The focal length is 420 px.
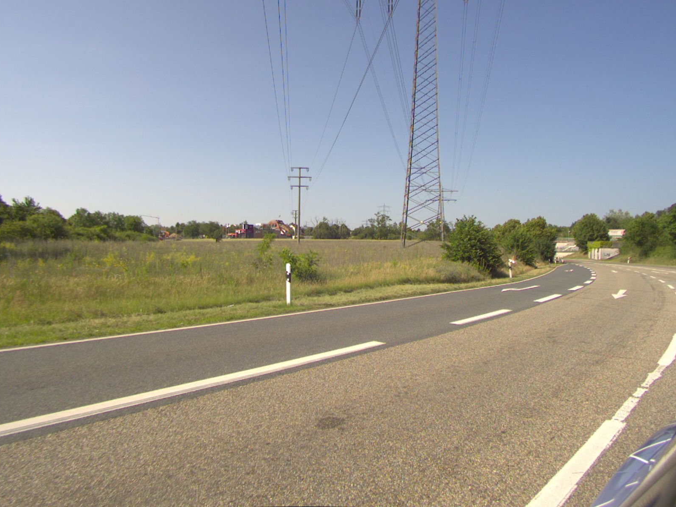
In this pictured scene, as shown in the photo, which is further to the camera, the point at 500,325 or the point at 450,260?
the point at 450,260

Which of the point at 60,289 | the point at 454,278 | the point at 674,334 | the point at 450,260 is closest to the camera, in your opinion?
the point at 674,334

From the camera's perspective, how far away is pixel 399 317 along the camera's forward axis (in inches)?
376

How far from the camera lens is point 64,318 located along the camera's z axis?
8452mm

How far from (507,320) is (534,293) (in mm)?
7207

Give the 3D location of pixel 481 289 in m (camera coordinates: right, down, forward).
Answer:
(5.70, 1.39, 17.35)

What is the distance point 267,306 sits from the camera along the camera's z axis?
1108cm

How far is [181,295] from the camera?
11.2 metres

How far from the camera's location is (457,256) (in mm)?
30154

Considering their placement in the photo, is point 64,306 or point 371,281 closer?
point 64,306

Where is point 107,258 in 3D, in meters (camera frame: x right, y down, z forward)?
(-12.23, 0.24, 21.44)

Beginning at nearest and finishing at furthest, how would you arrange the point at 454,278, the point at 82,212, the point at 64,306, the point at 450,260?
the point at 64,306, the point at 454,278, the point at 450,260, the point at 82,212

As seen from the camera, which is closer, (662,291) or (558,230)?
(662,291)

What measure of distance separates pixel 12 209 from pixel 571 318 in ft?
207

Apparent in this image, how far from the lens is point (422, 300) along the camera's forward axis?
1318 centimetres

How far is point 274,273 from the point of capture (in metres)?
17.1

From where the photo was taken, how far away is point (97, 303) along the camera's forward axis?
10414 millimetres

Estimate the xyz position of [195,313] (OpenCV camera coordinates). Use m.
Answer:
(-3.32, 1.33, 9.53)

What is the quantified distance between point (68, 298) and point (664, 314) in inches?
596

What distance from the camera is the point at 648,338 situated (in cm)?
769

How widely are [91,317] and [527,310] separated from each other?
1060cm

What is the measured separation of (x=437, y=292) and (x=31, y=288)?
1306cm

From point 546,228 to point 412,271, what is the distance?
72.3 meters
